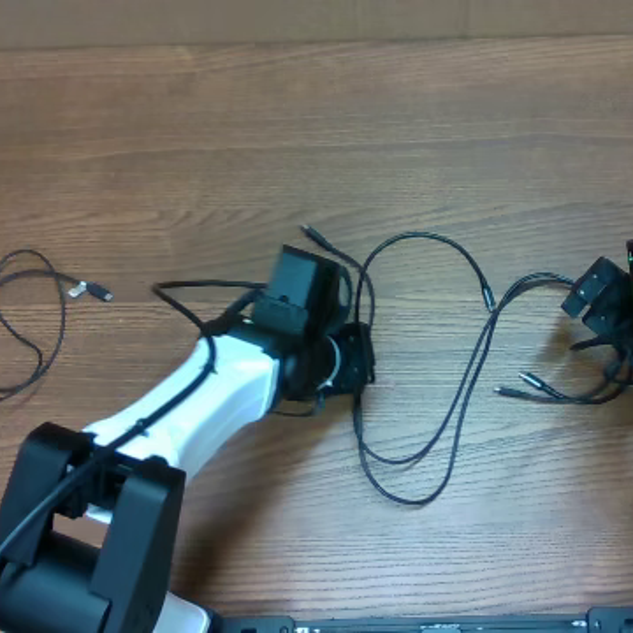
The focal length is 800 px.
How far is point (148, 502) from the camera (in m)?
0.440
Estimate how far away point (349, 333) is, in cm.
81.1
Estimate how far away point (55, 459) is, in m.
0.449
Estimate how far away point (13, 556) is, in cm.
44.6
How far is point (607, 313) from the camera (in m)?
0.798
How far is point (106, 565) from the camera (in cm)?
44.0
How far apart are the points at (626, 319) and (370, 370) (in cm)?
25.3
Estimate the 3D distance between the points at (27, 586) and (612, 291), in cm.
57.3
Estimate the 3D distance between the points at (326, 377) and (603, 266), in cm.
30.0
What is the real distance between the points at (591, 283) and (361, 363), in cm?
24.6
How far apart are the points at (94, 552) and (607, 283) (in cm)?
54.9
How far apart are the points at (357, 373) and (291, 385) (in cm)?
15.2
